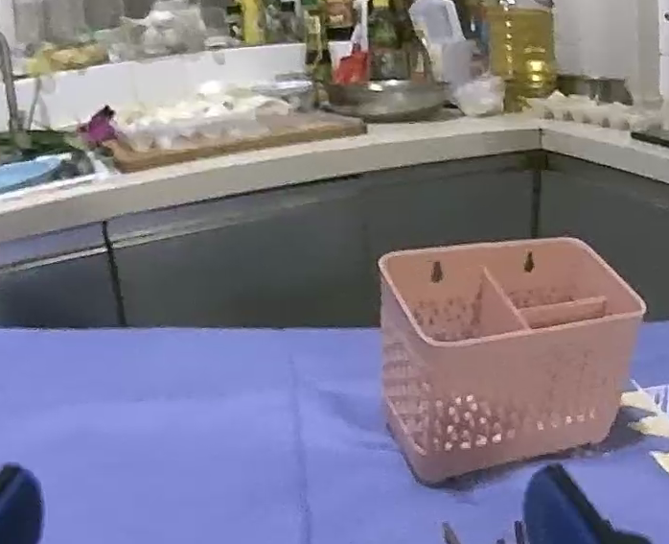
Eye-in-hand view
Between the surface at [375, 407] and the blue cloth near [128, 477], how far is it?
1: 18.3 centimeters
2: 32.2 centimeters
=> 1
Need the farther of the blue cloth near [128, 477] and the surface at [375, 407] from the camera.
1: the surface at [375, 407]
2: the blue cloth near [128, 477]
=> 1
How much farther from the viewer is the surface at [21, 184] than the surface at [4, 443]?
1: 33.7 centimeters
2: 17.2 centimeters
3: 4.5 centimeters
4: 8.8 centimeters
=> 1
50 centimeters: is the surface at [329, 42] farther than that from the camera?
1: Yes
2: No
=> 1
Give the depth of the surface at [121, 185] relative to the camera.
1: 70.1 centimeters
2: 33.2 centimeters
=> 1
Checking: how far is the surface at [537, 377] from the surface at [294, 454]?
1: 10.7 centimeters
2: 25.2 centimeters
3: 7.0 centimeters
4: 16.4 centimeters
=> 4
Say the depth of the surface at [537, 377].
1: 104.5 centimeters
2: 59.2 centimeters
3: 33.5 centimeters
=> 3
